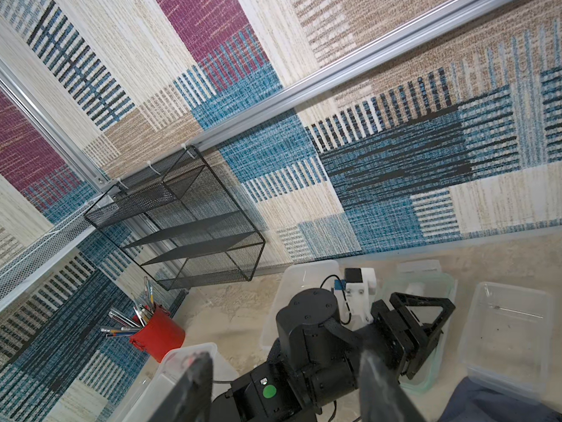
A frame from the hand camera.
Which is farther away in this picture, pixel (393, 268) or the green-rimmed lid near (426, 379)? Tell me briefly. I'd go with pixel (393, 268).
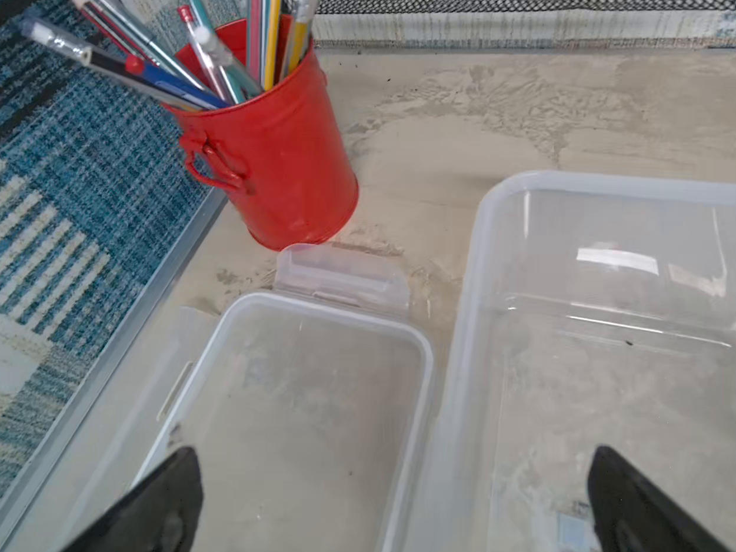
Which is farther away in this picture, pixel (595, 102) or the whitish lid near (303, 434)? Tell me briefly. I'd go with pixel (595, 102).
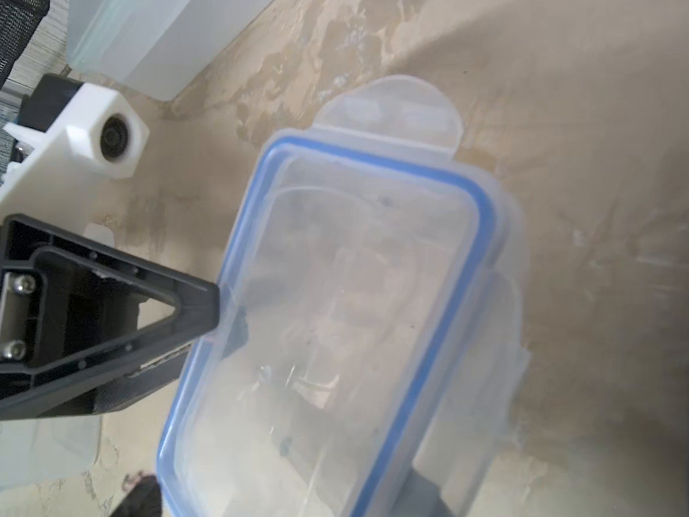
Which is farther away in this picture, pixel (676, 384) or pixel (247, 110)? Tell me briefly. I'd go with pixel (247, 110).
